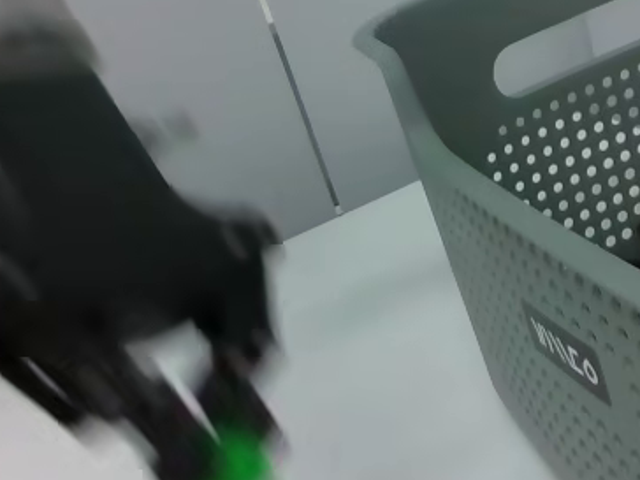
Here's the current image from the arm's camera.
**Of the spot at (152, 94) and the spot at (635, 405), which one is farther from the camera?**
the spot at (152, 94)

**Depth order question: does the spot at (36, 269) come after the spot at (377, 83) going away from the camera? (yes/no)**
no

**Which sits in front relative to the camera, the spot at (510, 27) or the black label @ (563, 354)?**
the black label @ (563, 354)

